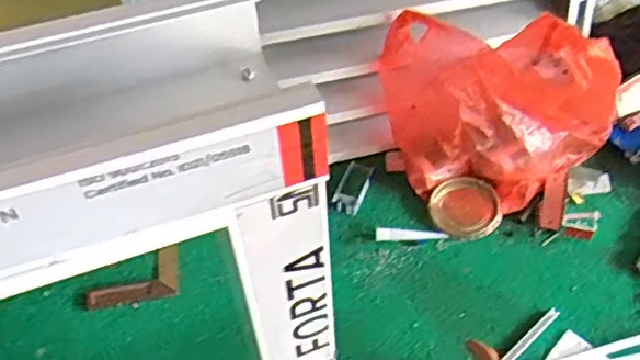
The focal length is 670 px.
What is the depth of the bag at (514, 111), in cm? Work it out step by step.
Edge pixels: (379, 78), (621, 78)
Physical size: about 31.5 cm
Size in pixels = 621 - 379 = 242 px
Depth = focal length * physical size / size in pixels = 670 * 31.5 / 242 = 87.2 cm
